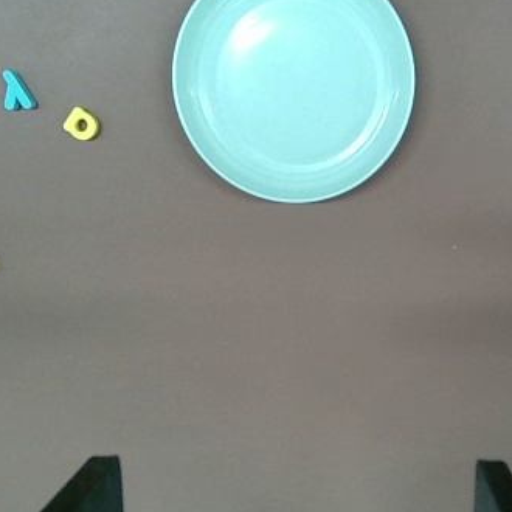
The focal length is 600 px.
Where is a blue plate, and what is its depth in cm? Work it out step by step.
Pixel: (294, 81)
Edge pixels: (172, 77), (413, 77)
Span in pixels = 413 - 172 = 241 px
Physical span: about 19.8 cm
Distance = focal length * physical span / span in pixels = 600 * 19.8 / 241 = 49.3 cm
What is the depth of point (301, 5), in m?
0.493
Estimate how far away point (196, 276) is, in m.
0.567
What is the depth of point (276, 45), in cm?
50.3
